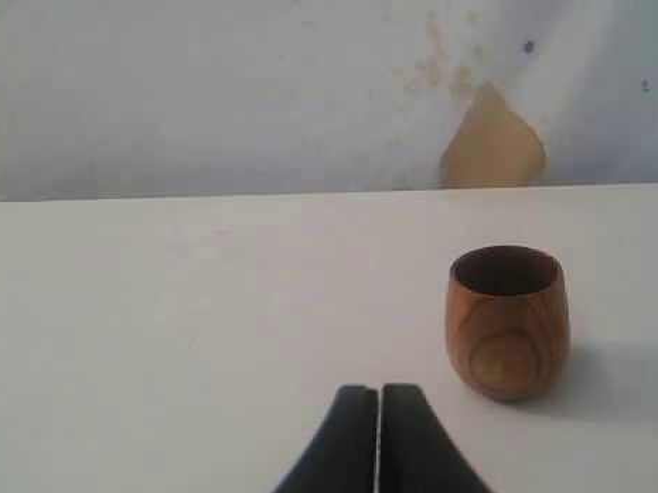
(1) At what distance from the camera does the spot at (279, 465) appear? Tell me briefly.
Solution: Roughly 0.392 m.
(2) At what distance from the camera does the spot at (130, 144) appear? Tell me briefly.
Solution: Roughly 0.826 m.
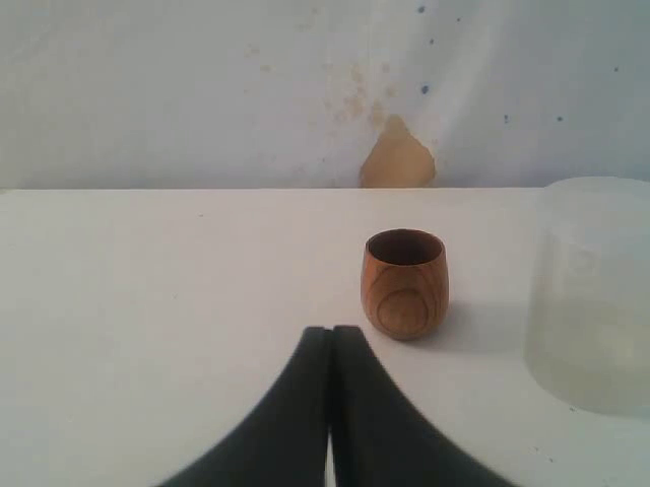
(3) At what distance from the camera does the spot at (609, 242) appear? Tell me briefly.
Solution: Roughly 0.308 m.
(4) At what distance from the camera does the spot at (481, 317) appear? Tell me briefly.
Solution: Roughly 0.454 m.
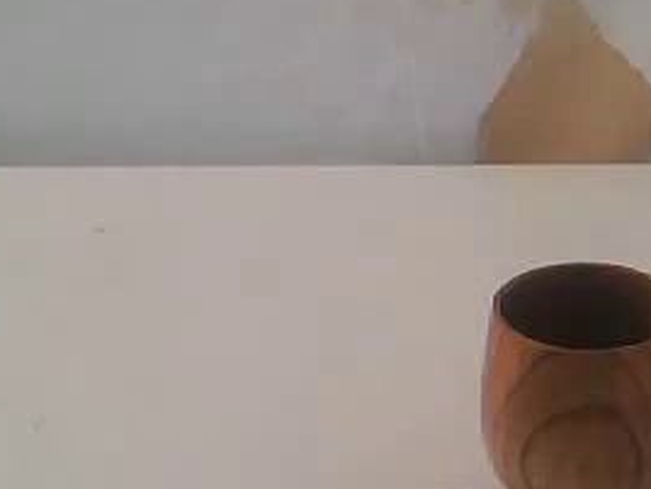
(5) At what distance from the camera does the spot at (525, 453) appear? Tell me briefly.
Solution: Roughly 0.416 m.
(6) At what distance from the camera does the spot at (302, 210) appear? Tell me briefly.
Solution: Roughly 0.720 m.
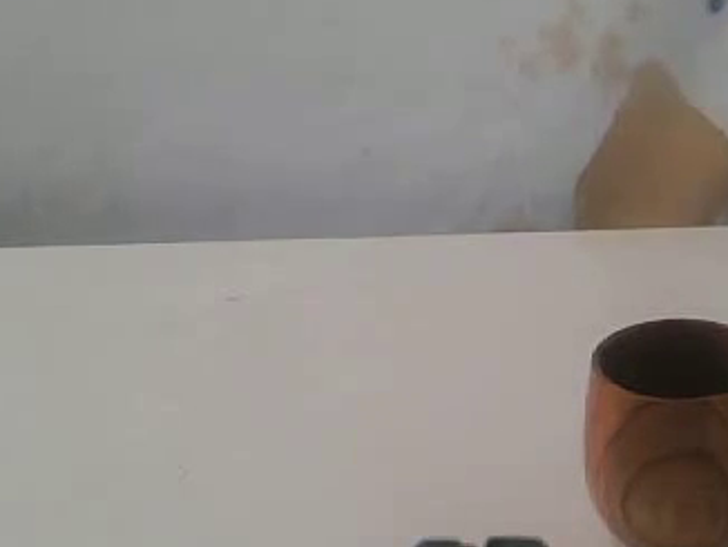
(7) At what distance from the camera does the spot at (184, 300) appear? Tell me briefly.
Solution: Roughly 0.710 m.
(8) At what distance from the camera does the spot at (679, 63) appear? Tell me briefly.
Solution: Roughly 0.713 m.
